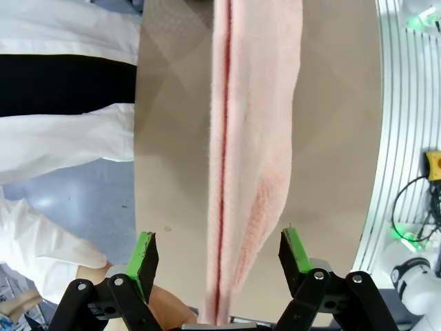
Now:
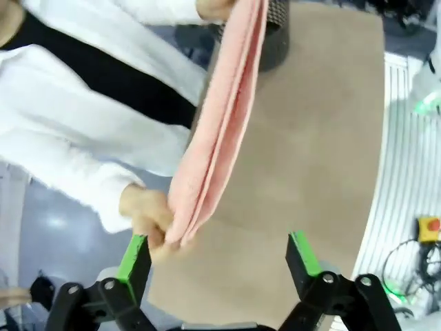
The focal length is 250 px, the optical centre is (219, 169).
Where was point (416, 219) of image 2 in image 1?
[424, 154]
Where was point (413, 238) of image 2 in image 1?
[422, 176]
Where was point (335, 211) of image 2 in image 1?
[335, 162]
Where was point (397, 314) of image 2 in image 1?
[414, 269]
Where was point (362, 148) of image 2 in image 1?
[358, 79]
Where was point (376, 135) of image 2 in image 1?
[374, 61]
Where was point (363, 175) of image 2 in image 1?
[364, 114]
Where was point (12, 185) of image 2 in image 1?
out of view
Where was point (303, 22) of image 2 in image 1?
out of view
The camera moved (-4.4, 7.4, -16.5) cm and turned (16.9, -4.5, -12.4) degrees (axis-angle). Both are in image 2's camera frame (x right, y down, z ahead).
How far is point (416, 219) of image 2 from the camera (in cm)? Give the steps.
Match in image 1: (424, 154)
Lens distortion: too large to triangulate
Depth by eye: about 64.7 cm
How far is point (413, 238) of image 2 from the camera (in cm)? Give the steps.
Match in image 1: (422, 176)
Lens distortion: too large to triangulate
Depth by eye: about 64.1 cm
